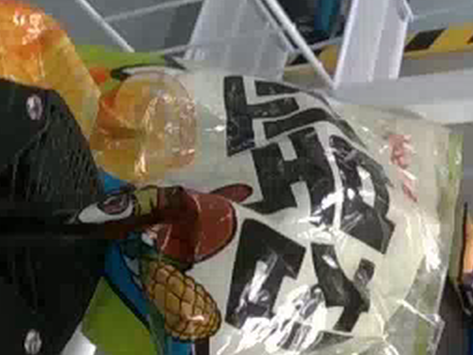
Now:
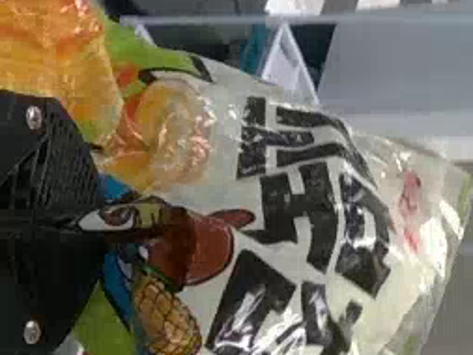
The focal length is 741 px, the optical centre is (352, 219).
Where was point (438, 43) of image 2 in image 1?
out of view
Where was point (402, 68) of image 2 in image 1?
out of view
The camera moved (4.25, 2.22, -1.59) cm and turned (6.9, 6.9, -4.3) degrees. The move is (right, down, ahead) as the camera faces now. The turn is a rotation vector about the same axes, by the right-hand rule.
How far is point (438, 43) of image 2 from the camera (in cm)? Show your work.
Same point in image 1: out of view, so can't triangulate
Depth ~ 211.0 cm
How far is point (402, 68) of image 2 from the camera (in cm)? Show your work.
Same point in image 1: out of view, so can't triangulate
Depth ~ 211.1 cm
